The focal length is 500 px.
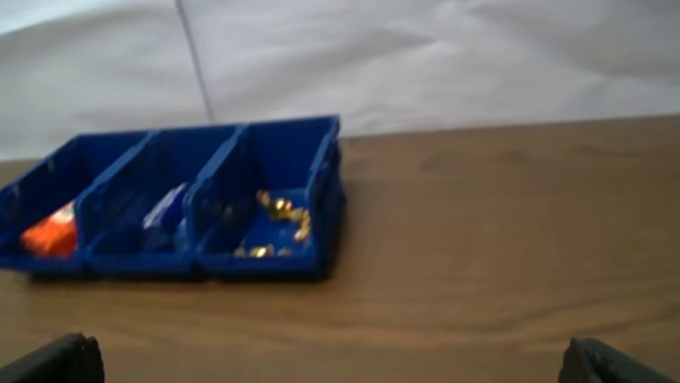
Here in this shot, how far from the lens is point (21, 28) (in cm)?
61.1

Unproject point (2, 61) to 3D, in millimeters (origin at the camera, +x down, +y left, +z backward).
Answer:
(-170, 441, -639)

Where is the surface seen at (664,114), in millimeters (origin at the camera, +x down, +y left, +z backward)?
(-89, -375, -572)

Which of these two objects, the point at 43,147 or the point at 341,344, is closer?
the point at 341,344

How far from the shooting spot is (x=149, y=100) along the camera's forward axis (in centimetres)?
63.4

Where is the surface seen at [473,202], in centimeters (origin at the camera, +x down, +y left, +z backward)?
(1.0, -12.6, -47.0)

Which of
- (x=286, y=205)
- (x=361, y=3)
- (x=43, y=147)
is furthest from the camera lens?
(x=43, y=147)

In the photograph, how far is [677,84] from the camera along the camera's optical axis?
553 mm

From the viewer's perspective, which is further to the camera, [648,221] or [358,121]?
[358,121]

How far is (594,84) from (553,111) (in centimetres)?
5.1

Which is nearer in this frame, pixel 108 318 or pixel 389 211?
pixel 108 318

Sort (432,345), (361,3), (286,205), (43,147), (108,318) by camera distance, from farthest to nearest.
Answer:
(43,147), (361,3), (286,205), (108,318), (432,345)

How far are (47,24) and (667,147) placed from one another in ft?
2.365

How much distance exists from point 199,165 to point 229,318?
20.7 cm

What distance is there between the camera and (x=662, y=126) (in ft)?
1.809

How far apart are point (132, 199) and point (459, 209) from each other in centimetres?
30.4

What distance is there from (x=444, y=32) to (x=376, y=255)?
0.895 ft

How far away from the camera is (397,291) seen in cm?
37.7

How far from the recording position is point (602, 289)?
351 millimetres

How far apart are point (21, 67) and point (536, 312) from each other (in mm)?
673

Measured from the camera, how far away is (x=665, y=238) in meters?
0.389

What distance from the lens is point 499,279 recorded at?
1.226 feet

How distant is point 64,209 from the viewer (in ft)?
1.498
